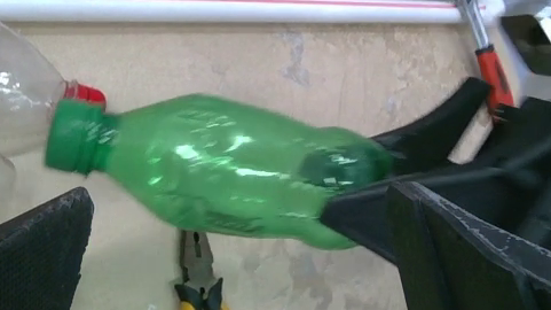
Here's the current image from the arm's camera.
Which side of the image is free of the green cap at (81, 125), right or left?
Answer: right
If the wrist rolled 180 degrees so the camera is upside down, would the green bottle at (236, 171) show up to the left or right of the green cap at (81, 125)?
Answer: left
